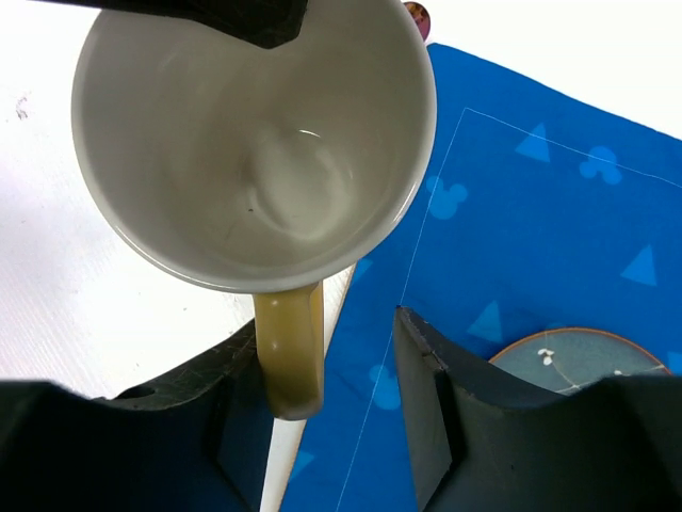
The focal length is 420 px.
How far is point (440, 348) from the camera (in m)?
0.10
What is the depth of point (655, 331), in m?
0.35
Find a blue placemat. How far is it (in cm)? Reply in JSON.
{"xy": [540, 224], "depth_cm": 34.3}
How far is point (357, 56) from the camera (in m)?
0.11
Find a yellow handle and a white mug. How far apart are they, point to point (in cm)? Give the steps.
Yellow handle: pixel (290, 317), depth ≈ 9.8 cm
White mug: pixel (214, 187), depth ≈ 14.3 cm
Offset across the image ≈ 4.9 cm
Depth offset = 14.3 - 9.8 = 4.5 cm
Total distance = sqrt(offset across the image^2 + depth offset^2) = sqrt(4.9^2 + 4.5^2) = 6.7 cm
